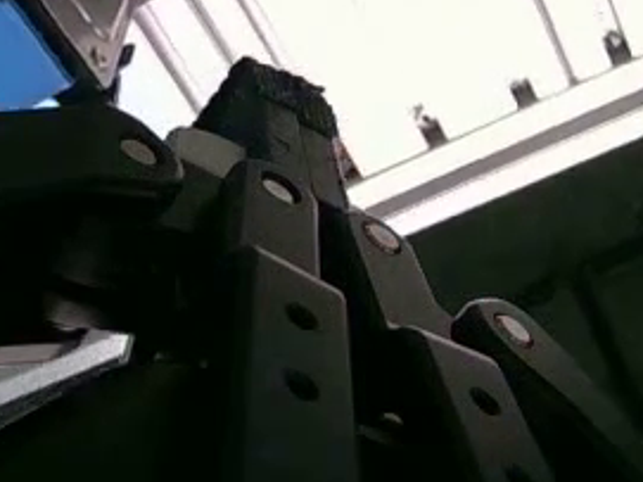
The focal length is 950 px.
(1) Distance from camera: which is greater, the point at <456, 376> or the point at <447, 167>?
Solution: The point at <447, 167> is further away.
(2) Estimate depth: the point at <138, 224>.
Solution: Looks like 10.8 cm.
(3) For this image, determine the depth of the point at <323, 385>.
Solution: Around 8.7 cm.
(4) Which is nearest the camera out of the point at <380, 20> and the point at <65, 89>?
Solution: It looks like the point at <65, 89> is nearer.
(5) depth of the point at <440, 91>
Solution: Maybe 39.6 cm.
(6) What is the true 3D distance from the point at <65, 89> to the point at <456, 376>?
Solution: Roughly 14.0 cm in a straight line.
